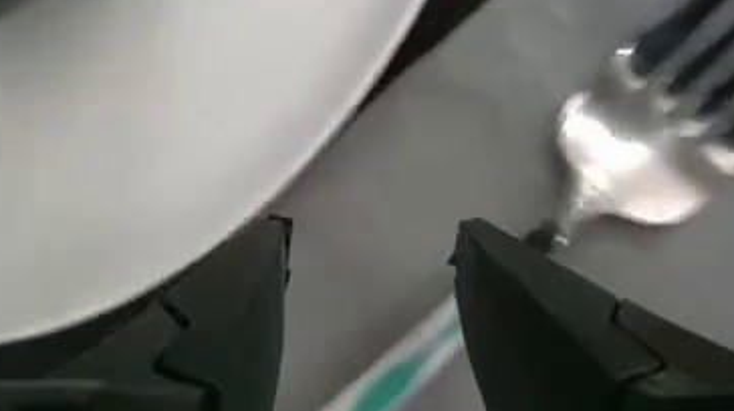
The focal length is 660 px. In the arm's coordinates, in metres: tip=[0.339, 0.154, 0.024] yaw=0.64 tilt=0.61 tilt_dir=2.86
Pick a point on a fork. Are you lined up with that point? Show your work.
Fork: at (726, 65)
Going straight down, the gripper lands at: (428, 247)
Offset right in the image ≈ 0.056 m
Offset up in the image ≈ 0.033 m
Image right, in the arm's axes = (cos(yaw), sin(yaw)) = (cos(0.64), sin(0.64)) = (0.802, 0.597)
Image up, in the arm's axes = (-sin(yaw), cos(yaw)) = (-0.597, 0.802)
Move = offset right × image right + offset up × image up = 0.056 × (0.802, 0.597) + 0.033 × (-0.597, 0.802) = (0.025, 0.060) m
Goal = tip + move = (0.339, 0.154) + (0.025, 0.060) = (0.364, 0.214) m
Distance to move = √(0.025² + 0.060²) = 0.065 m
Lined up (within 0.02 m)? 0.065 ≥ 0.02, so no
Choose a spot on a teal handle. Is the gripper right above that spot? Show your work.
Teal handle: at (376, 375)
Going straight down, the gripper lands at: (428, 247)
Offset right in the image ≈ -0.011 m
Offset up in the image ≈ -0.026 m
Image right, in the arm's axes = (cos(yaw), sin(yaw)) = (cos(0.64), sin(0.64)) = (0.802, 0.597)
Image up, in the arm's axes = (-sin(yaw), cos(yaw)) = (-0.597, 0.802)
Move = offset right × image right + offset up × image up = -0.011 × (0.802, 0.597) + (-0.026) × (-0.597, 0.802) = (0.007, -0.027) m
Goal = tip + move = (0.339, 0.154) + (0.007, -0.027) = (0.346, 0.127) m
Distance to move = √(0.007² + (-0.027)²) = 0.028 m
Lined up (within 0.02 m)? 0.028 ≥ 0.02, so no
